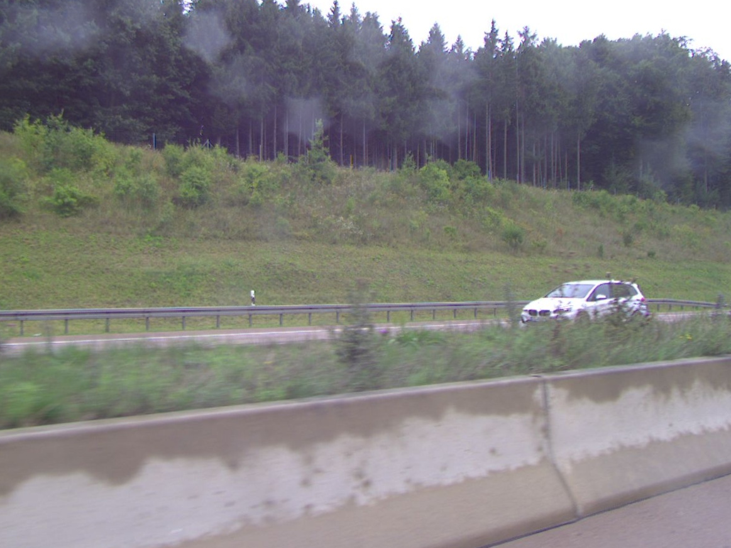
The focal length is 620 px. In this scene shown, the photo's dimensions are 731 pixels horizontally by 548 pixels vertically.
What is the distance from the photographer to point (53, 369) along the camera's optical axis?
11.1ft

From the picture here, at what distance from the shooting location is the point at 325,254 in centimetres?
3653

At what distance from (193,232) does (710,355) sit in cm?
3072

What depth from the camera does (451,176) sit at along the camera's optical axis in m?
59.6

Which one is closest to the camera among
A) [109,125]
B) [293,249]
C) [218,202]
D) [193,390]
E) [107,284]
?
[193,390]

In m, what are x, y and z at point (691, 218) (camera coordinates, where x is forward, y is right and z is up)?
(85.41, 41.20, 6.88)

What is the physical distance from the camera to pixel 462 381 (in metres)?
3.95

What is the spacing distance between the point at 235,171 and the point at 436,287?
1863 centimetres

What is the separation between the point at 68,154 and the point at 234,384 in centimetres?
3976

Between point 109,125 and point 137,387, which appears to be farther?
point 109,125

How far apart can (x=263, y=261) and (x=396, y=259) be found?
32.2ft

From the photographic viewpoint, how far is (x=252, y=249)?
33.7 metres

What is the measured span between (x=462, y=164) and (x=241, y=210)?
3203 centimetres

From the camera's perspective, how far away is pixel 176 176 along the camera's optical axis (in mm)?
40737

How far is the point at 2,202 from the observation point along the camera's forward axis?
28.4 m

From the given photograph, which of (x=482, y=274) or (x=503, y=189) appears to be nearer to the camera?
(x=482, y=274)

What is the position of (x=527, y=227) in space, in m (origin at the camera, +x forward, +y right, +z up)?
(56.04, 13.84, 3.89)

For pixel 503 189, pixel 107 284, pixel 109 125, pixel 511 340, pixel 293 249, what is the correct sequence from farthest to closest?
pixel 503 189, pixel 109 125, pixel 293 249, pixel 107 284, pixel 511 340

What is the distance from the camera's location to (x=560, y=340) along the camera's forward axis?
194 inches

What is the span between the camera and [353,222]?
41424 millimetres

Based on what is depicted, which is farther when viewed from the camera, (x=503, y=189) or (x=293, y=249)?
(x=503, y=189)

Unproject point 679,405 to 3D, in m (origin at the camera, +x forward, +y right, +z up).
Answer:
(5.16, 2.39, -0.97)

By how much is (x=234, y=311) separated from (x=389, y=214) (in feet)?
72.5
